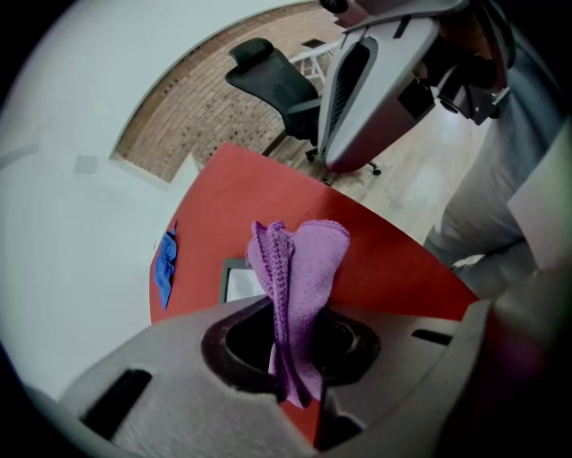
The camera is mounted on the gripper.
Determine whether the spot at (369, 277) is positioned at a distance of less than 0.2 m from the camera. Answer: yes
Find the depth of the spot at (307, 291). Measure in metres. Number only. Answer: 0.077
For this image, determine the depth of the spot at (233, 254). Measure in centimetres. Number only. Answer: 21.8
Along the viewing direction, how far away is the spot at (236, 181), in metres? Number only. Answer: 0.303
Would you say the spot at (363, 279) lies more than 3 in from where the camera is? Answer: yes
